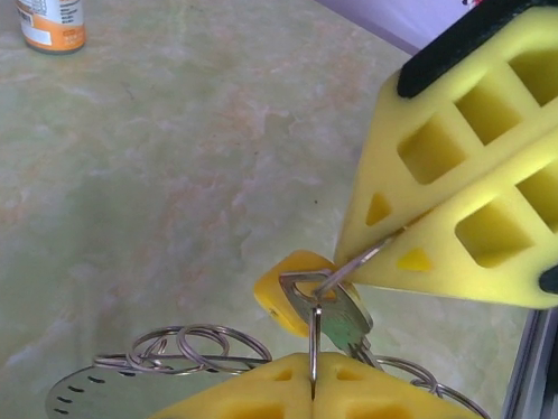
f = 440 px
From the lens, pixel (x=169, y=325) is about 28.0 centimeters away.
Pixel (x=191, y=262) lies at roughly 31.3 centimeters from the camera.
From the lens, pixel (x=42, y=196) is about 32.1 centimeters away.
